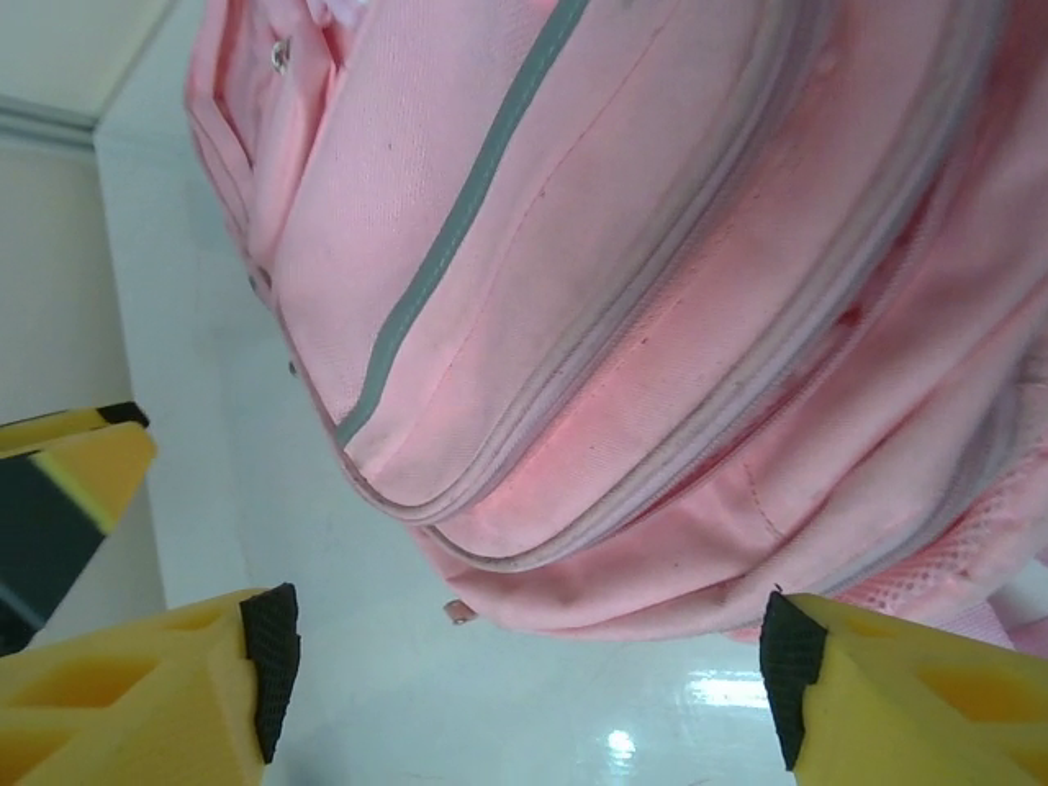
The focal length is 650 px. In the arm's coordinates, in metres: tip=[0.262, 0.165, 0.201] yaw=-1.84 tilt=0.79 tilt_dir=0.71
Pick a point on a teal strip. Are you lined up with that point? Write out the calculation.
Teal strip: pixel (559, 28)
Going straight down, the gripper lands at: (773, 504)
Error right in the image ≈ -0.037 m
Error up in the image ≈ 0.116 m
Image right, in the arm's axes = (cos(yaw), sin(yaw)) = (cos(-1.84), sin(-1.84)) = (-0.266, -0.964)
Image up, in the arm's axes = (-sin(yaw), cos(yaw)) = (0.964, -0.266)
Move = error right × image right + error up × image up = -0.037 × (-0.266, -0.964) + 0.116 × (0.964, -0.266) = (0.122, 0.005) m
Goal = tip + move = (0.262, 0.165) + (0.122, 0.005) = (0.384, 0.170) m
Distance to move = √(0.122² + 0.005²) = 0.122 m
Lined up (within 0.02 m)? 0.122 ≥ 0.02, so no
